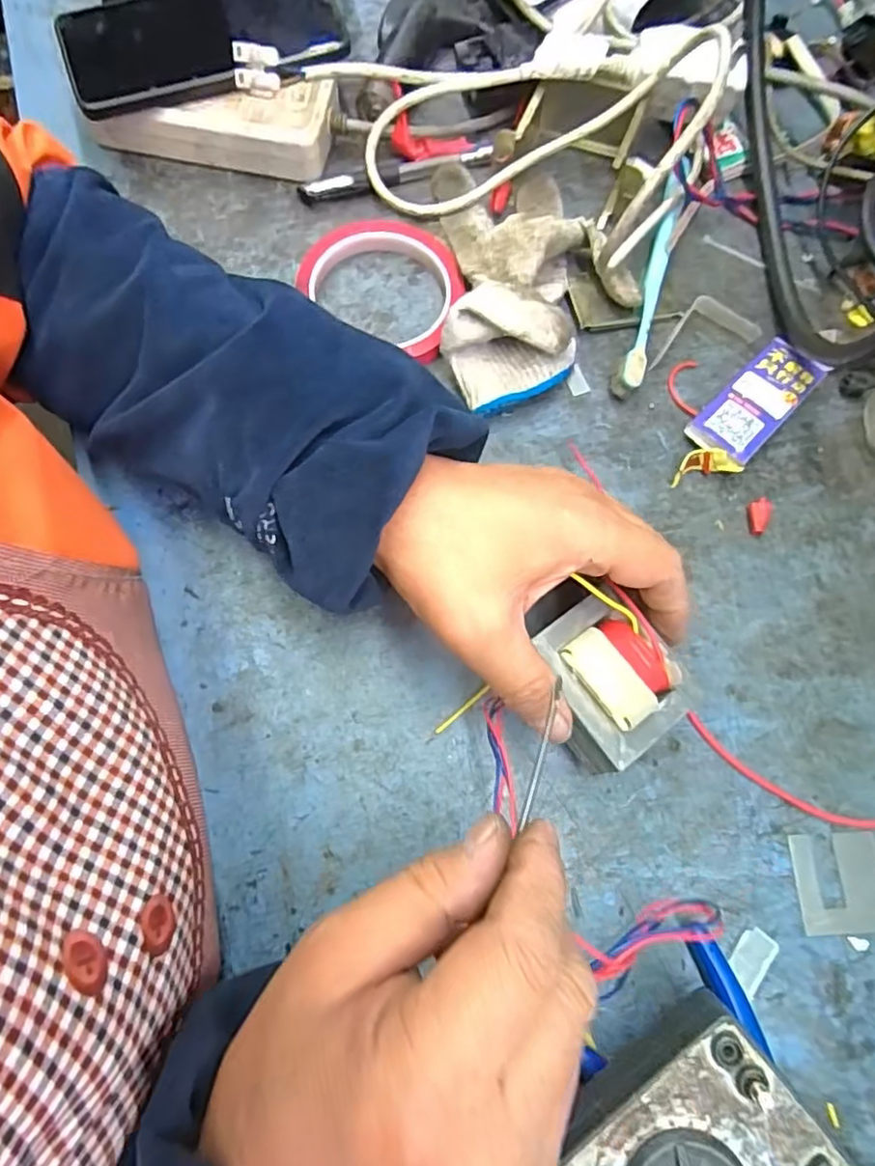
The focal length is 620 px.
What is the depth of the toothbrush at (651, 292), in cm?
38.1
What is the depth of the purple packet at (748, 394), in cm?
35.8
